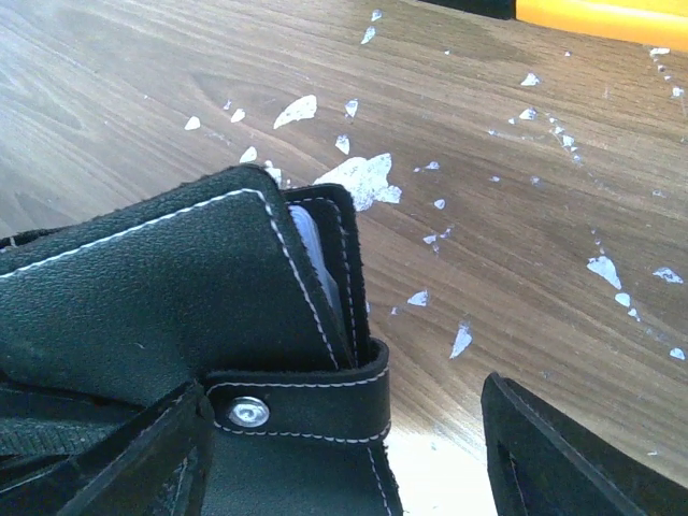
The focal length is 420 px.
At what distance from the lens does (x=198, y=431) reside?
0.093 metres

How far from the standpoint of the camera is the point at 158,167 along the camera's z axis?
26.0 cm

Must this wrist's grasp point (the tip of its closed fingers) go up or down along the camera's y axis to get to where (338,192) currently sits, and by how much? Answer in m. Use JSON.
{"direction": "up", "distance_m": 0.049}

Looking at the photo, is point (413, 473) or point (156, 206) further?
point (413, 473)

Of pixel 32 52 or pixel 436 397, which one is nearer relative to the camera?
pixel 436 397

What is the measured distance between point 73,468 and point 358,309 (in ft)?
0.205

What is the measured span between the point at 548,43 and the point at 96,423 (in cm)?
20.6

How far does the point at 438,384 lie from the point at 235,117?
0.590 ft

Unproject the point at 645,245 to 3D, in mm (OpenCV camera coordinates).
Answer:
(107, -5, 149)

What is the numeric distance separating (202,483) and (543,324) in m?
0.128

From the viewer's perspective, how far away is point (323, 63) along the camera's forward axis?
0.724 ft

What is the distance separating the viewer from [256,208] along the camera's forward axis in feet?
0.230

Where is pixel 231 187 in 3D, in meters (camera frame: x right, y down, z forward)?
(-0.019, -0.012, 0.069)

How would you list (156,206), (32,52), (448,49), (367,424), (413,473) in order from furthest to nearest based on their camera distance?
(32,52) > (448,49) > (413,473) > (367,424) > (156,206)

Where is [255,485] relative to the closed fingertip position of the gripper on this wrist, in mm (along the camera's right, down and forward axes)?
(-23, 24, 10)

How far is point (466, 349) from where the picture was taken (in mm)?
169

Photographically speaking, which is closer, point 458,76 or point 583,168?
point 583,168

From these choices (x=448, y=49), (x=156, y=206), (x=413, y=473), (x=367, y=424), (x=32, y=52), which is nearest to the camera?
(x=156, y=206)

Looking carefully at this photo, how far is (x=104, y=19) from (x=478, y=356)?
0.350 m

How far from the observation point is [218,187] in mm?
69

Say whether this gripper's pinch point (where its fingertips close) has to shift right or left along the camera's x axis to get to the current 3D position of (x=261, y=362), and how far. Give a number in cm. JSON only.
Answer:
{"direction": "left", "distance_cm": 1.8}

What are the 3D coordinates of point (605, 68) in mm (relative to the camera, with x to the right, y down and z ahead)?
(102, -75, 164)

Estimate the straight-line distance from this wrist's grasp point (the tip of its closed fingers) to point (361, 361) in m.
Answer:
0.011

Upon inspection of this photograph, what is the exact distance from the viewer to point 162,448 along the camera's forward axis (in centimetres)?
7.5

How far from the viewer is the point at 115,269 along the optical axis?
0.249 feet

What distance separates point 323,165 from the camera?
0.691 ft

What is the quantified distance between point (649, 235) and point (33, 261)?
181 millimetres
